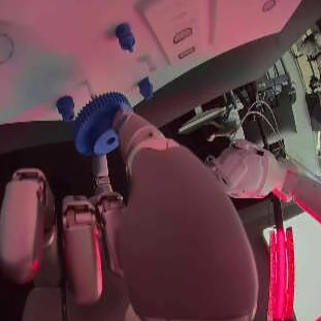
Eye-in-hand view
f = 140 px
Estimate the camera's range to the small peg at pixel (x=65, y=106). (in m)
0.141 m
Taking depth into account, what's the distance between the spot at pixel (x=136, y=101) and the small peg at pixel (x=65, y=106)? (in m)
0.157 m
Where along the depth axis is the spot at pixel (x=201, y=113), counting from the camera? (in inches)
57.4 in
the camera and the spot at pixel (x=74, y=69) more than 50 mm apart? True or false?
true
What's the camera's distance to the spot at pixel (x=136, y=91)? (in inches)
9.3 in
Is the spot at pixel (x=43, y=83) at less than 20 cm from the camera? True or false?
true
